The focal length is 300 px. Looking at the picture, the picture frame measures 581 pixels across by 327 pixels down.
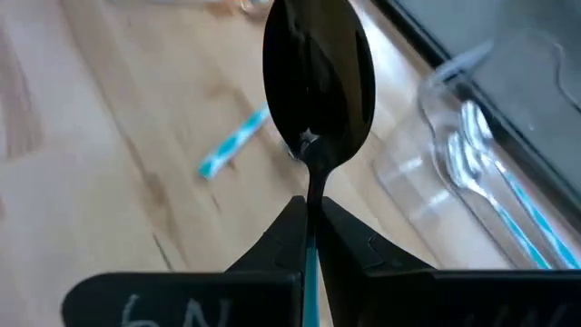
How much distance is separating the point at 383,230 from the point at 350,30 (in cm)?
22.3

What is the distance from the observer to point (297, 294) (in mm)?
35

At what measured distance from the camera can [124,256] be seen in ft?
0.75

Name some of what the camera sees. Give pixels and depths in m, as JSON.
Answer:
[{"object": "teal-handled spoon", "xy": [318, 77], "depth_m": 0.089}]

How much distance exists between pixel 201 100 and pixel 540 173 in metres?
0.36

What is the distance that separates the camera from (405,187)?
0.29 metres

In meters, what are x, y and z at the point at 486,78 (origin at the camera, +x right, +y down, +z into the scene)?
(0.225, -0.094, 0.332)

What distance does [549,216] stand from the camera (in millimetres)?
297

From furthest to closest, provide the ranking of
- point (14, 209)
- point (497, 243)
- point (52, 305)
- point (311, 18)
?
point (497, 243), point (14, 209), point (52, 305), point (311, 18)

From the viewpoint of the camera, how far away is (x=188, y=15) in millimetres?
338

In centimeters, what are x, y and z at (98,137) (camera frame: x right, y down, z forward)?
(-17.2, -2.1, 26.4)

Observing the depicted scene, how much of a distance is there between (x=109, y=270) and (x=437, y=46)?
413 millimetres

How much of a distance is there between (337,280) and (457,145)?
268 millimetres

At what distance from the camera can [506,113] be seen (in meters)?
0.33

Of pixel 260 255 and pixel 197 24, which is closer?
pixel 260 255

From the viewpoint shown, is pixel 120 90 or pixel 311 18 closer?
pixel 311 18

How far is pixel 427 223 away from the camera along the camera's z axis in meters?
0.28

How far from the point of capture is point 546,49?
0.28m
